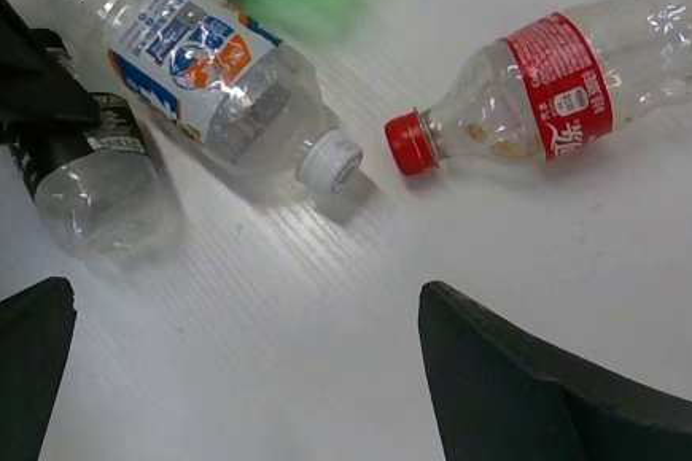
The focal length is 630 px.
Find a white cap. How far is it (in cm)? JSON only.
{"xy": [333, 159], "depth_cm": 28.8}
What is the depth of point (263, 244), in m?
0.33
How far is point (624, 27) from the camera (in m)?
0.27
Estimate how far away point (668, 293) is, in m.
0.29
